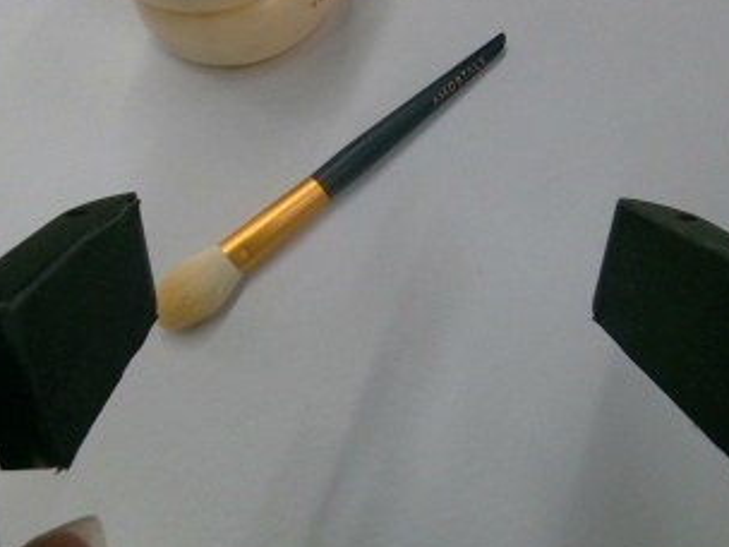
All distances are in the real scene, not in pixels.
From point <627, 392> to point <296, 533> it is 12.1 cm.
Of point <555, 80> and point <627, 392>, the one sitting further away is point <555, 80>.
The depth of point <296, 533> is 17.5 cm.
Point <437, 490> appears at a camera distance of 17.4 cm.
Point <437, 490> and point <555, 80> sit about 16.9 cm from each other.
